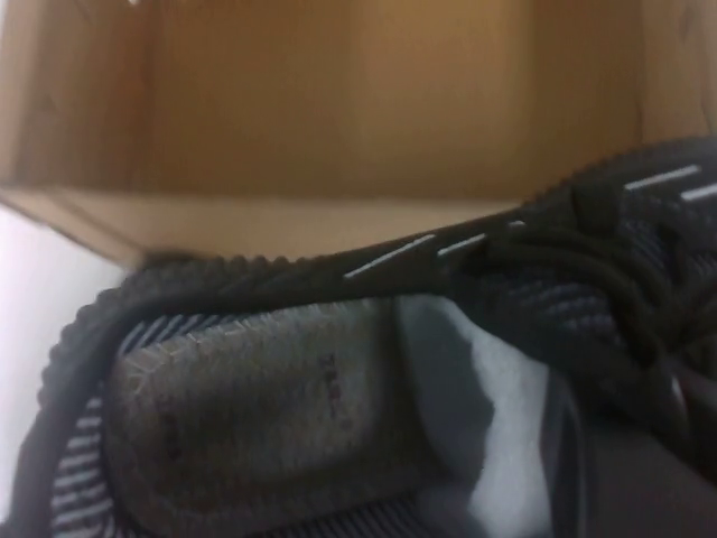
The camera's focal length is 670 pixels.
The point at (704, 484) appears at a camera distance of 7.6 centimeters.
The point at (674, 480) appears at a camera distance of 7.7 centimeters.
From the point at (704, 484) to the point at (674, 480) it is 0.3 centimeters.
